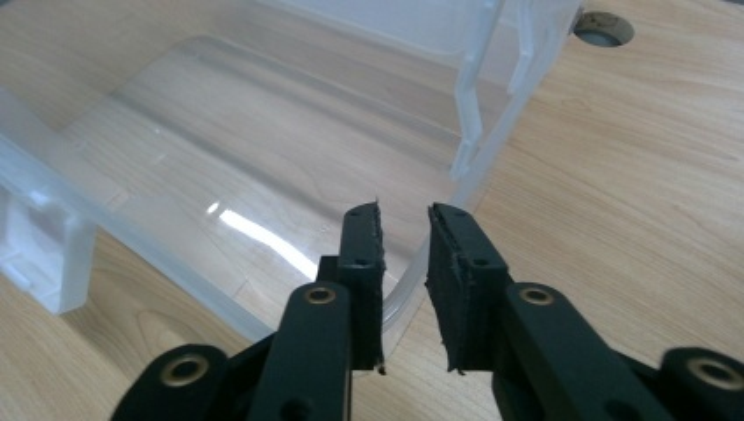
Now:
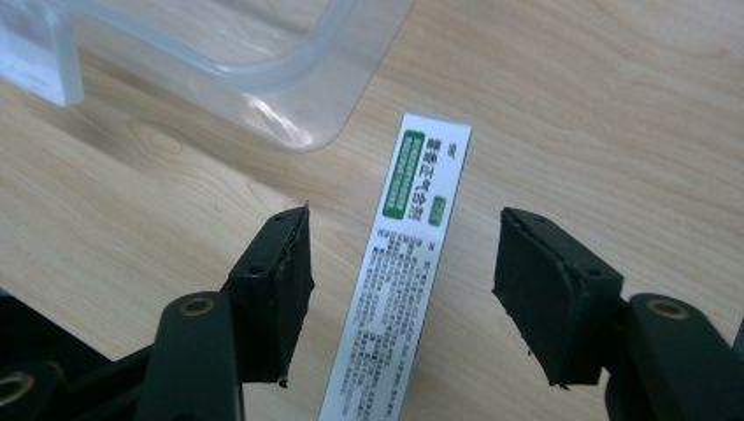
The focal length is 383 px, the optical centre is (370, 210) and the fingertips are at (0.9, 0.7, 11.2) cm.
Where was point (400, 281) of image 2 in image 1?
out of view
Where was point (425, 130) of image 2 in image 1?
out of view
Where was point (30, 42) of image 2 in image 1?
[45, 235]
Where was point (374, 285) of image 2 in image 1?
out of view
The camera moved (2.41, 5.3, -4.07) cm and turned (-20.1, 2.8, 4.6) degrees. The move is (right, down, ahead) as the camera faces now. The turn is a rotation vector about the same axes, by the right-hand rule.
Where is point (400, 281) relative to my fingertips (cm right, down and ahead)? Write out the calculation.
In image 1: out of view, so can't triangulate
Depth ~ 13.8 cm
Right of the camera = (x - centre x) * depth / focal length = (400 - 370) * 13.8 / 383 = 1.1 cm
Down from the camera = (y - centre y) * depth / focal length = (281 - 210) * 13.8 / 383 = 2.6 cm
Offset = (right, down, depth) - fingertips = (1.1, 2.6, 13.8) - (0.9, 0.7, 11.2) = (0.2, 1.9, 2.6) cm
Would closing now pinch that exact spot? no
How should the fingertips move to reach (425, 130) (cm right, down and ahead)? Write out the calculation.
In image 1: out of view, so can't triangulate
Depth ~ 14.9 cm
Right of the camera = (x - centre x) * depth / focal length = (425 - 370) * 14.9 / 383 = 2.1 cm
Down from the camera = (y - centre y) * depth / focal length = (130 - 210) * 14.9 / 383 = -3.1 cm
Offset = (right, down, depth) - fingertips = (2.1, -3.1, 14.9) - (0.9, 0.7, 11.2) = (1.2, -3.8, 3.7) cm
Would closing now pinch that exact spot? no
